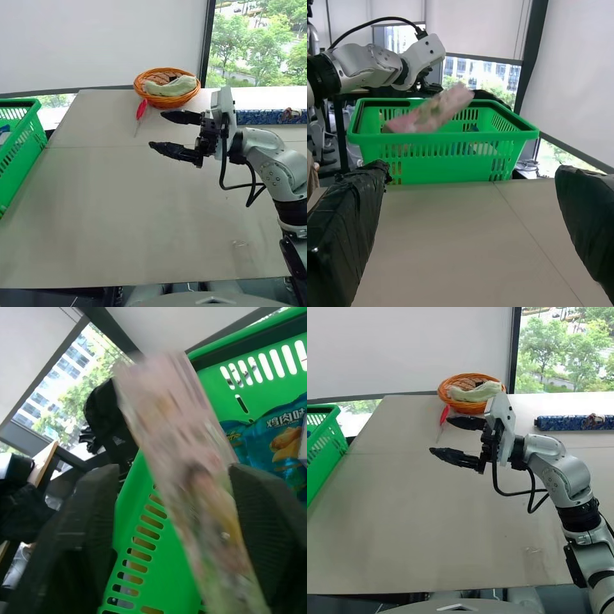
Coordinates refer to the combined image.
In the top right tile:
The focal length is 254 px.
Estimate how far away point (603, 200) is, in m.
0.071
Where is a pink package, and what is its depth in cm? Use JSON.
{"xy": [428, 110], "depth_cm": 54.4}
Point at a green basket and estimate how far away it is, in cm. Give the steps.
Location: (440, 150)
Endpoints: (348, 141), (527, 141)
Span in the image = 527 - 348 = 179 px
Real span ≈ 36.7 cm
Distance from the camera = focal length × real span / span in the image = 254 × 36.7 / 179 = 52.1 cm
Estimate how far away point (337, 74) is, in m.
0.323
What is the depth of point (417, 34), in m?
0.421
